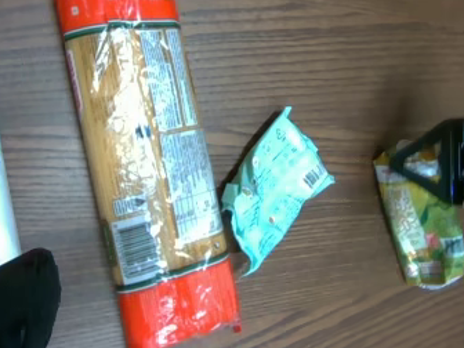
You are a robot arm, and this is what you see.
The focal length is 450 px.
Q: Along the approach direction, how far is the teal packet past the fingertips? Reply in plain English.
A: Still 24.3 cm.
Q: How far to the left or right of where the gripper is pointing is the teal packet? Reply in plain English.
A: 0.5 cm left.
